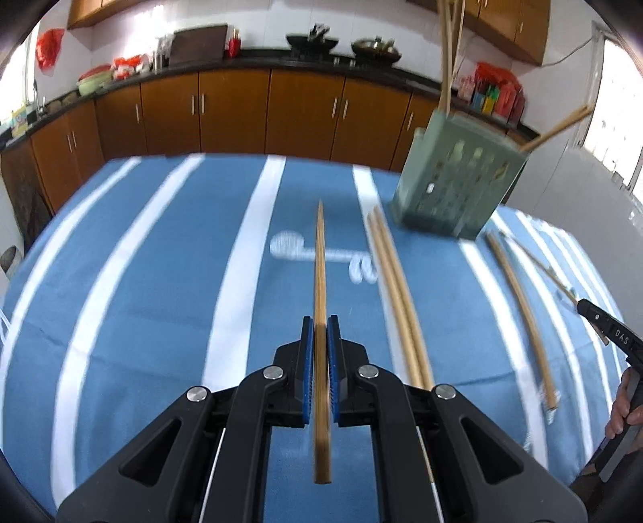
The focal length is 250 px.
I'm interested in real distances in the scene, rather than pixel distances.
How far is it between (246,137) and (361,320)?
1.321 m

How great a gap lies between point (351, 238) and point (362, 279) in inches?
2.12

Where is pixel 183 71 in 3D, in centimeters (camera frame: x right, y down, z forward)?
(-70.2, -97.4, 84.3)

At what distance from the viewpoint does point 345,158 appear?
4.463ft

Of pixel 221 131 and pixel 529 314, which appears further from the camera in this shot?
pixel 221 131

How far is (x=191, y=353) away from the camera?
14.4 centimetres

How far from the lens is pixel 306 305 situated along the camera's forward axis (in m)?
0.189

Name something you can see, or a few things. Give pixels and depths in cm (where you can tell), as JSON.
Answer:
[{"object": "slim tapered stick", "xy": [320, 258]}, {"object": "perforated green plastic holder", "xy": [458, 185], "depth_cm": 23.5}, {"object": "blue-and-white striped cloth", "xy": [161, 262], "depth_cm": 19.1}]

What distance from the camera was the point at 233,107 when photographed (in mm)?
1056

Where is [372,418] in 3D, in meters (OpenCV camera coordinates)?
(0.015, 0.045, 0.060)

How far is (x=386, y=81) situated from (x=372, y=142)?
0.374 meters

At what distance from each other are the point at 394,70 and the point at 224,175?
5.891 ft

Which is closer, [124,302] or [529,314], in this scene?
[124,302]

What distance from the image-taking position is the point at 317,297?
0.457 feet

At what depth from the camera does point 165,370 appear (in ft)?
0.429

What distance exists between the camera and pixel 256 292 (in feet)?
0.620

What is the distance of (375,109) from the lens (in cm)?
113.9

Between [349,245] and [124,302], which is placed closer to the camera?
[124,302]
